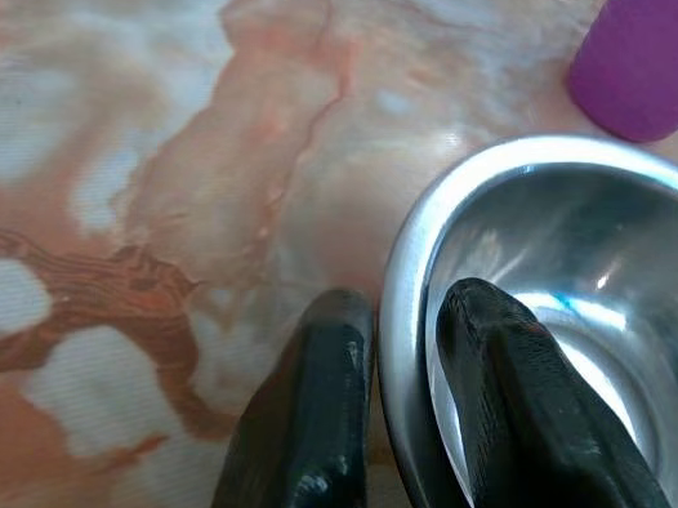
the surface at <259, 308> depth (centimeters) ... 12.9
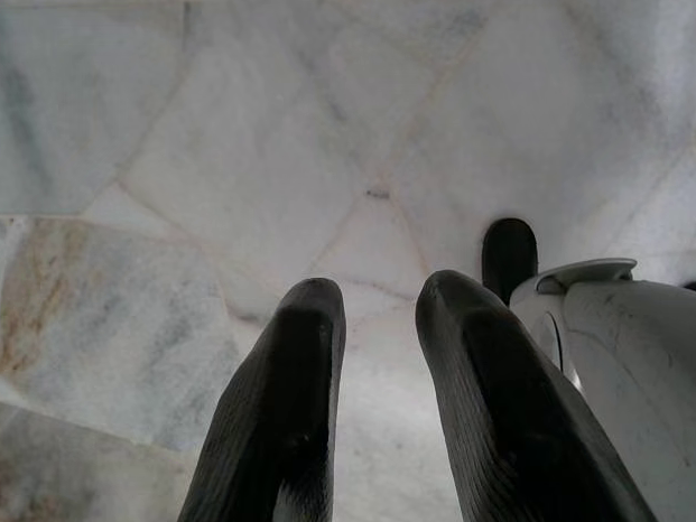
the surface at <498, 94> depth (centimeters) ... 62.8
